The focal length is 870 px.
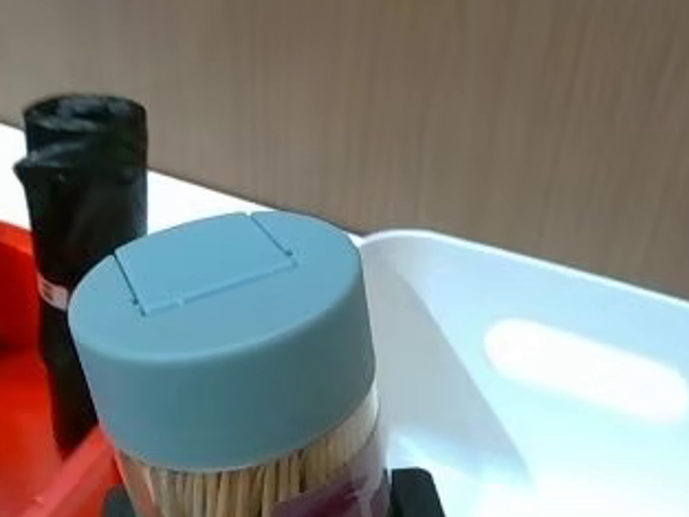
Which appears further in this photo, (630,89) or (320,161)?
(320,161)

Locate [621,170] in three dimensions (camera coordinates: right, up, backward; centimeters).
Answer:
(13.7, 4.4, -44.7)

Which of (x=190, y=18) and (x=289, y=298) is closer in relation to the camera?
(x=289, y=298)

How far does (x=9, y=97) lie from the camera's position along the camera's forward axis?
60.2 centimetres

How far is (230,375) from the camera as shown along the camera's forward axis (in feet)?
0.377

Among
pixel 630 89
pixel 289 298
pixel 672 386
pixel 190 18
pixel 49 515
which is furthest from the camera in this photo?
pixel 190 18

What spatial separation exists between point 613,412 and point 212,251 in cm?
26.4

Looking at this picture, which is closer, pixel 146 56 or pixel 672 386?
pixel 672 386

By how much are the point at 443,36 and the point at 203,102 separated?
0.165 metres

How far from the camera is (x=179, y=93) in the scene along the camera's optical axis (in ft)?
1.764

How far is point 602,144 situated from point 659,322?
138 millimetres

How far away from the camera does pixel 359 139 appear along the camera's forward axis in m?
0.503

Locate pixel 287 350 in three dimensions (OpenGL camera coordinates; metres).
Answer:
(-0.008, -0.012, -0.117)

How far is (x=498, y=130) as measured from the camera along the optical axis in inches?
18.21

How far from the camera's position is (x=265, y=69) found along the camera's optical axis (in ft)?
1.640

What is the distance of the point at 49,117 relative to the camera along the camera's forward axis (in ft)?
1.028

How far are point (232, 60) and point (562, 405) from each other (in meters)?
0.274

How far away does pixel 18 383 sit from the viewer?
16.55 inches

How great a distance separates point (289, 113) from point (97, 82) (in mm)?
142

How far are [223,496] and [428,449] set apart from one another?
0.951ft

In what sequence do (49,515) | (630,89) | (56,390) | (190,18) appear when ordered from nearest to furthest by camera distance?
1. (49,515)
2. (56,390)
3. (630,89)
4. (190,18)

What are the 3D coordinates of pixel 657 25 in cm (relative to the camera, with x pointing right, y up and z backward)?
(13.8, 10.4, -39.8)

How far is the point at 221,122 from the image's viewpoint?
53.7 centimetres
